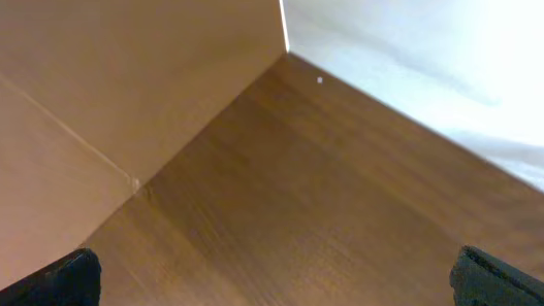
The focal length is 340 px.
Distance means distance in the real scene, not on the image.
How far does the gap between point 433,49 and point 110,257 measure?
61.1cm

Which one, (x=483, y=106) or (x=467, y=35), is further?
(x=483, y=106)

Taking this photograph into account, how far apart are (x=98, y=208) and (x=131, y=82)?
9.18 inches

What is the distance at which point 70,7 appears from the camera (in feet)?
1.261

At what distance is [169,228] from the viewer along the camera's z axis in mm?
587

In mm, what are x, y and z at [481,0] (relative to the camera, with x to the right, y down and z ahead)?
(245, -179, 374)

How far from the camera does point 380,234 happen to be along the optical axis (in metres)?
0.524

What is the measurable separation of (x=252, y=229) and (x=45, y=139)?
1.048 feet

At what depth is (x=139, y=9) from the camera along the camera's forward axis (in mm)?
447

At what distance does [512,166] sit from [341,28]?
36.6 cm

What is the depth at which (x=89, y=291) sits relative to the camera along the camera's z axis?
8.6 cm

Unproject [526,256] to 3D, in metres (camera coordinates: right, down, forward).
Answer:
(0.378, 0.153, 0.473)

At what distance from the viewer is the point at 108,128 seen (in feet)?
1.677

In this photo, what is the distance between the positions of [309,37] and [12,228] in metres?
0.578

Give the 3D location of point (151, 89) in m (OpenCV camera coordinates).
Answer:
(-0.187, -0.100, 0.531)

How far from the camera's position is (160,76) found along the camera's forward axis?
1.747 feet

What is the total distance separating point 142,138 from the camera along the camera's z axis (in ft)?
1.885

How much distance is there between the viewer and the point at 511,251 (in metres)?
0.480

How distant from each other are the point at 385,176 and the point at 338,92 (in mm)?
205

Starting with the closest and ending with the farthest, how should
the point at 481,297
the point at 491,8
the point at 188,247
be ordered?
1. the point at 481,297
2. the point at 491,8
3. the point at 188,247

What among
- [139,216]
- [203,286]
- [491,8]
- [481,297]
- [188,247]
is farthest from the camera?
[139,216]

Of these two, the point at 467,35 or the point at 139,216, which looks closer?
the point at 467,35

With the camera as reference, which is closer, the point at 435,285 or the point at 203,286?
the point at 435,285
